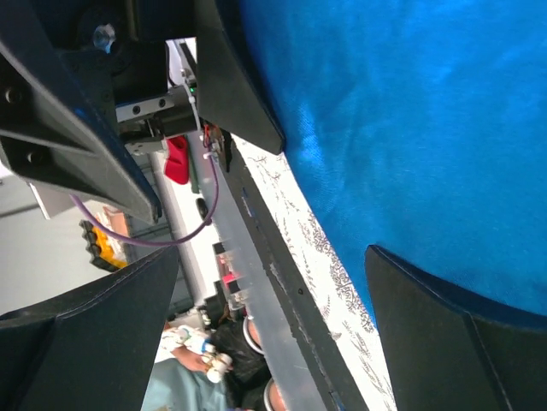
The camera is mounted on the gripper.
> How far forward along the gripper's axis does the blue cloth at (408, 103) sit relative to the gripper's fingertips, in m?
0.008 m or so.
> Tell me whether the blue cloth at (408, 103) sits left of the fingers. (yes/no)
No.
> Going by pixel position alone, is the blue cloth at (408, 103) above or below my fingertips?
The blue cloth at (408, 103) appears above the fingertips in the shot.
